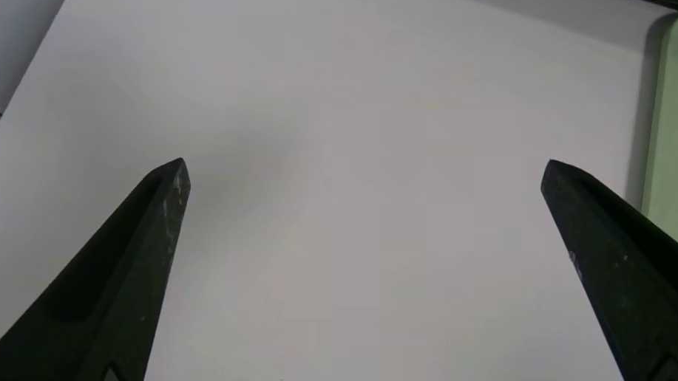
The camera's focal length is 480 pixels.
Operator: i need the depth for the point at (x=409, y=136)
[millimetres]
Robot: It's roughly 329 millimetres from the lens.
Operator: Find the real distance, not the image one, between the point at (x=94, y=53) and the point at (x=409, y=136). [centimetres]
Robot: They're about 22.5 centimetres apart.
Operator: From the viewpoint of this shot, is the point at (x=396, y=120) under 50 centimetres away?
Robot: yes
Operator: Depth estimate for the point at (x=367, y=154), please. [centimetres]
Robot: The point at (x=367, y=154) sits about 32.3 centimetres away.
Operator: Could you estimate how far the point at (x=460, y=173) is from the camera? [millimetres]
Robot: Estimated at 325 millimetres.
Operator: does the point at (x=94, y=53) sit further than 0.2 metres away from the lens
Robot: yes
